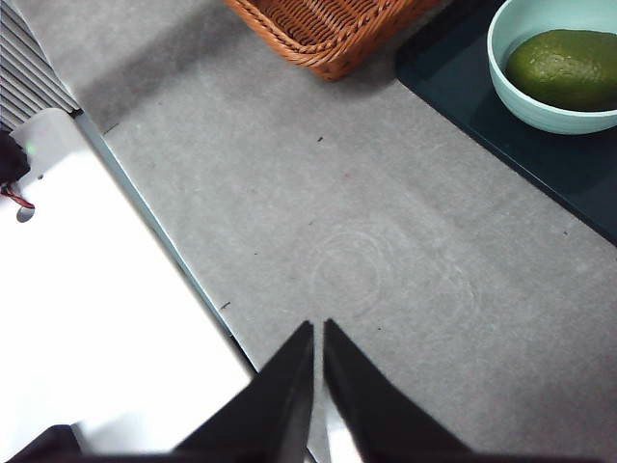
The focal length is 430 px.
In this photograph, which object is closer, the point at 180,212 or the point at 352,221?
the point at 352,221

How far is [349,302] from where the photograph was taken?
1.023 feet

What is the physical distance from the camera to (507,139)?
32.9 cm

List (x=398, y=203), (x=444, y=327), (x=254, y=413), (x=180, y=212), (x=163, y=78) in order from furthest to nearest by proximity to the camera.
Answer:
(x=163, y=78)
(x=180, y=212)
(x=398, y=203)
(x=444, y=327)
(x=254, y=413)

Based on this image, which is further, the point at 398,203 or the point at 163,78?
the point at 163,78

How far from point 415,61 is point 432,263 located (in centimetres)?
17.9

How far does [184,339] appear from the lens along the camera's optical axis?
327mm

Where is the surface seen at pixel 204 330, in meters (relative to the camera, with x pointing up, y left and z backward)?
(-0.075, 0.083, -0.326)

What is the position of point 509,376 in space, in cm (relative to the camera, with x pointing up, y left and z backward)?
(-9.2, -12.2, -27.5)

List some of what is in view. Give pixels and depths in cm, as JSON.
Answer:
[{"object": "bowl", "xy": [510, 92], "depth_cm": 28.5}, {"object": "avocado", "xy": [568, 68], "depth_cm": 28.6}]

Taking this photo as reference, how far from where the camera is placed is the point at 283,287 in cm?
32.6

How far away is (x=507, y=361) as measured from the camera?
0.28 m

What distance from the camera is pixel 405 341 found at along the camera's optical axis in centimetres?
29.5

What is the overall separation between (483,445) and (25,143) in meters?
0.48

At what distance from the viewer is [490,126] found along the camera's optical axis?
33.5 cm

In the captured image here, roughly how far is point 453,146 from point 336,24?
16.4cm

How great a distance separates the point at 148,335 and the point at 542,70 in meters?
0.34

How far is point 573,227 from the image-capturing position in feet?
0.98
